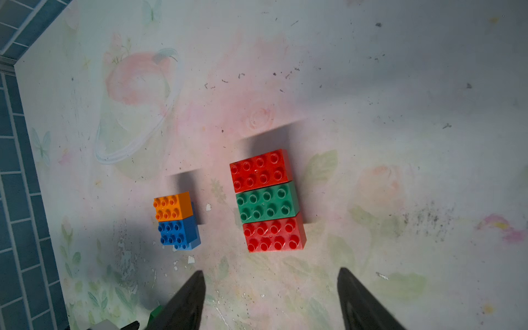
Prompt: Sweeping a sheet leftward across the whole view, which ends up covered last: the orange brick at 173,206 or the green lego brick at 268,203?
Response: the orange brick

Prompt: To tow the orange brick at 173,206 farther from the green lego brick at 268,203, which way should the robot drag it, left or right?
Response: left

